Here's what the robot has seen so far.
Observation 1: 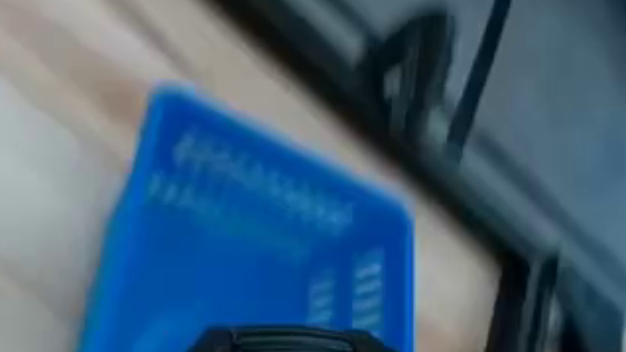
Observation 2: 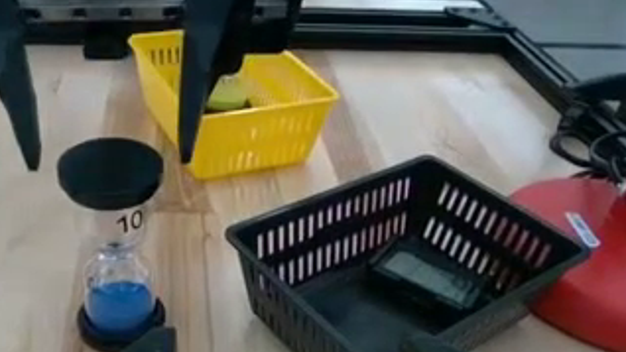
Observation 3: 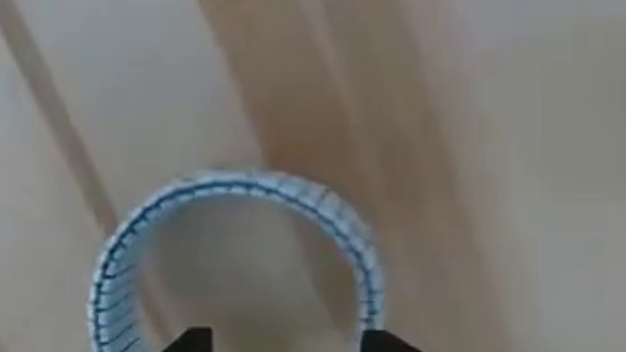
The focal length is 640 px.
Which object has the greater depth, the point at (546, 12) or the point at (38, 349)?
The point at (38, 349)

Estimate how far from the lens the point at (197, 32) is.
About 13.3 cm

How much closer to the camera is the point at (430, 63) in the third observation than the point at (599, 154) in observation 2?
35.5 cm

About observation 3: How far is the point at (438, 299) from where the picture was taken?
About 14.7 cm

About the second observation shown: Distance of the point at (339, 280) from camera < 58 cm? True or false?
True

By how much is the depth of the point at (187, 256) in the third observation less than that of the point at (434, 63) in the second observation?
53.5 cm

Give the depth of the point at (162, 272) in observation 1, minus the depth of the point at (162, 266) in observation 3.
8.7 cm

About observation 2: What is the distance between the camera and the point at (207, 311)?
About 34.2 cm

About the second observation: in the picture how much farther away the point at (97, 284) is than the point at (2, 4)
About 5.3 cm

